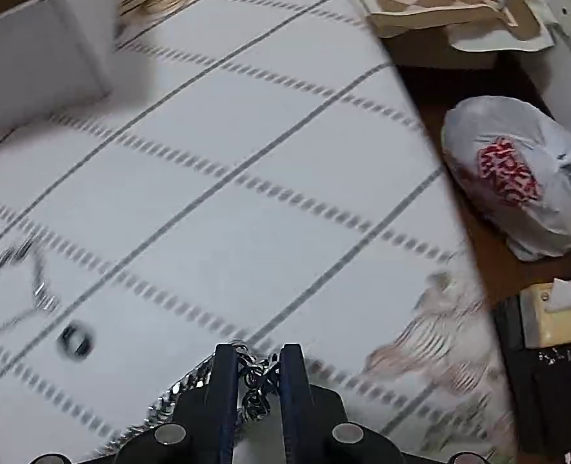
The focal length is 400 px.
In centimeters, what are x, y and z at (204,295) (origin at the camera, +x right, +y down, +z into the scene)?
(-3.0, 2.4, 14.6)

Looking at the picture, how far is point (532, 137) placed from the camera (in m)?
0.51

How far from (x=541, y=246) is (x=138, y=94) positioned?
61.9 cm

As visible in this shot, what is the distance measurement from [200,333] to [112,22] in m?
0.18

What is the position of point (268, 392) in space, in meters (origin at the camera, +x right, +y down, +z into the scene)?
(-0.005, 0.053, 0.126)

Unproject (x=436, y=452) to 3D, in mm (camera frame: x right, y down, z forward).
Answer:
(57, 79, 122)

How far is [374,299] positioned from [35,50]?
18.0 cm

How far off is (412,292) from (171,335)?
92 mm

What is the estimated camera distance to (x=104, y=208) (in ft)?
0.53

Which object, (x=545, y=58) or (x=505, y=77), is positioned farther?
(x=505, y=77)

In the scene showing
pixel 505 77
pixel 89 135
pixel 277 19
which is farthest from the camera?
pixel 505 77

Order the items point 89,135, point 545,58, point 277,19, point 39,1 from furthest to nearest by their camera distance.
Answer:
point 545,58, point 277,19, point 89,135, point 39,1

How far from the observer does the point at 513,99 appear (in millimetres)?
578

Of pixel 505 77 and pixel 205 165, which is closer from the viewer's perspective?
pixel 205 165

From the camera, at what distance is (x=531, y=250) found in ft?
1.86

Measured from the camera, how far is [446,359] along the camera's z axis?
135mm

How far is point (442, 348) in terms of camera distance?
0.448 feet

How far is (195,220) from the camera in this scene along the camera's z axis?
157 mm

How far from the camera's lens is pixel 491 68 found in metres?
0.65

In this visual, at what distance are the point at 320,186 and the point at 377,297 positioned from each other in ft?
0.17

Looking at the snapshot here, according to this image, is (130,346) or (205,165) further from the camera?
(205,165)

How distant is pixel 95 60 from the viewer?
0.534 ft

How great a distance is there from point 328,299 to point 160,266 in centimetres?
6.6
